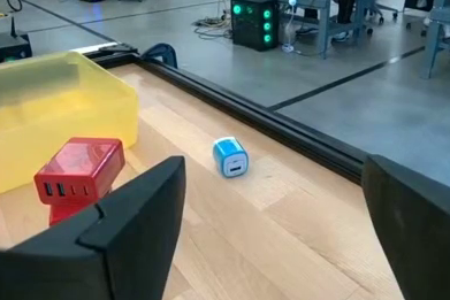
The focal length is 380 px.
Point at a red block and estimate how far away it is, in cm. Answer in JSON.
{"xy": [75, 179], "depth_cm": 26.4}
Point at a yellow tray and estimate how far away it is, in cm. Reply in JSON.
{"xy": [27, 104], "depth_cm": 57.6}
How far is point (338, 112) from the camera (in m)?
2.35
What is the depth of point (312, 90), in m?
2.67
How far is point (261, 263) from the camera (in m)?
0.29
